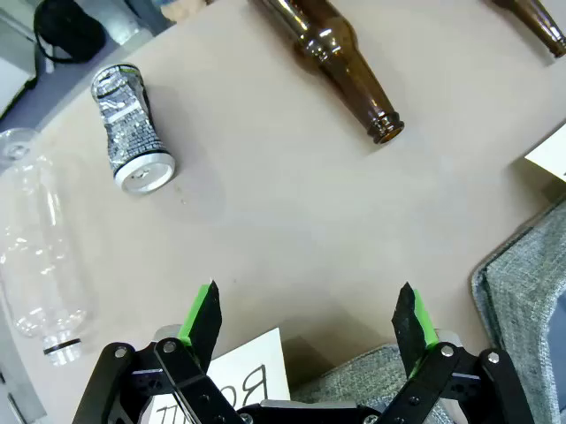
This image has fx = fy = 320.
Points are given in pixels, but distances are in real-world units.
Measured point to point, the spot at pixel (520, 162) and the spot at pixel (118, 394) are 0.275 metres apart.
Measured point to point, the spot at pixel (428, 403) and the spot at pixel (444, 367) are 0.016 metres apart.
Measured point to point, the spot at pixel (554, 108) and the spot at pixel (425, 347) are 0.249 metres apart.
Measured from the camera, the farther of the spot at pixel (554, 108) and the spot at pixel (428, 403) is the spot at pixel (554, 108).
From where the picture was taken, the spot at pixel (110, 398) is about 0.070 metres away.
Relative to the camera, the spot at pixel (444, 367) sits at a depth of 0.082 metres.
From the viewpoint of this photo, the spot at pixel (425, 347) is 0.096 metres away.
